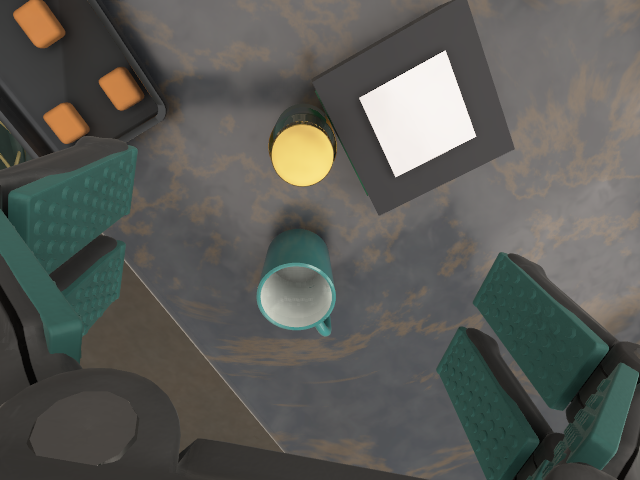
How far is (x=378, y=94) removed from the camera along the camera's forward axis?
34.5 centimetres

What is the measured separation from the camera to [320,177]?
0.327 meters

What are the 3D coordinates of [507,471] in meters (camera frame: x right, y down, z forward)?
(0.048, 0.059, 0.102)

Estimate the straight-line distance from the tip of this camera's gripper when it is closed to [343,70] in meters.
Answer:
0.264

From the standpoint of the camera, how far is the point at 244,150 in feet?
1.428

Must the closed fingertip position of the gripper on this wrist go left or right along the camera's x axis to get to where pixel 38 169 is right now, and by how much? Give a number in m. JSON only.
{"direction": "left", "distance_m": 0.051}

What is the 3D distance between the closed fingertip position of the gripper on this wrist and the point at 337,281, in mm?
381

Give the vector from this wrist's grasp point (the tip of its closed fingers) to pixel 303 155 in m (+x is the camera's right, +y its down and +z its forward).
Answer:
(-0.009, -0.078, 0.191)

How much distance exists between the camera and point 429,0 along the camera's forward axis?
1.254 feet

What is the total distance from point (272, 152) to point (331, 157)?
47 mm

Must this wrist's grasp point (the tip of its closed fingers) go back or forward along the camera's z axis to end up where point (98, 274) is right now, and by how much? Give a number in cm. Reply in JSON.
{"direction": "back", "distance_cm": 2.2}

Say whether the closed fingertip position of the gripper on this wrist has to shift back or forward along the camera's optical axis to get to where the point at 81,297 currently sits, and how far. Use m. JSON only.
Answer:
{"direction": "back", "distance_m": 0.029}

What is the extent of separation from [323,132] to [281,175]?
4.8cm

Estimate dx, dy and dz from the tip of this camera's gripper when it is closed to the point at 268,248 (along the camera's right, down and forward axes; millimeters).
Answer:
(-57, -1, 342)

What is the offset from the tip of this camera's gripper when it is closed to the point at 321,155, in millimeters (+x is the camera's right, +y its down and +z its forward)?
(5, -78, 191)

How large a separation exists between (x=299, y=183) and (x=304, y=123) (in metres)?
0.048

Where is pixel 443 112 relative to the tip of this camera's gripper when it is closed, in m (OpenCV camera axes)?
(0.113, -0.123, 0.224)

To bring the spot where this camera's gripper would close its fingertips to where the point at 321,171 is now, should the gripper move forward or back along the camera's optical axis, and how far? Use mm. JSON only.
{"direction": "forward", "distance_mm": 196}

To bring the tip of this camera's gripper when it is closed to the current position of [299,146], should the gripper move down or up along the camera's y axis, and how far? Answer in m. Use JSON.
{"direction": "up", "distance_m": 0.085}

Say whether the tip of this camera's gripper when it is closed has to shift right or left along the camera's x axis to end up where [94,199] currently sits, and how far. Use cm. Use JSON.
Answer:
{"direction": "left", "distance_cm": 4.9}
